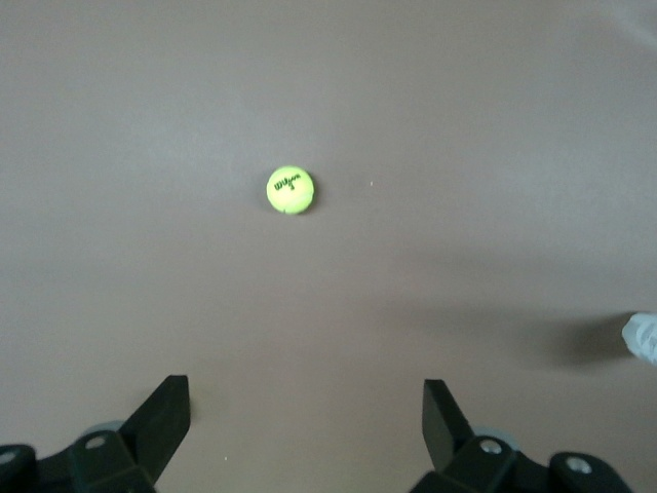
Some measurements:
1. Could you tell me how far apart the point at <603, 237> and the point at <621, 201> really are?
Roughly 2.4 inches.
2. What's the depth to the point at <244, 361>?
It's about 26.2 inches away.
3. What's the depth of the point at <482, 35> in this frame?
That's 22.9 inches.
4. please estimate depth for the point at <234, 157>
The depth is 24.5 inches.
5. Calculate the distance from the point at <325, 146> to the point at <482, 35>.
11.1 inches
6. need distance the point at <244, 361> to the point at <234, 157>
~13.1 inches
7. Could you estimate how far the point at <576, 314> is from the camera?
24.9 inches.
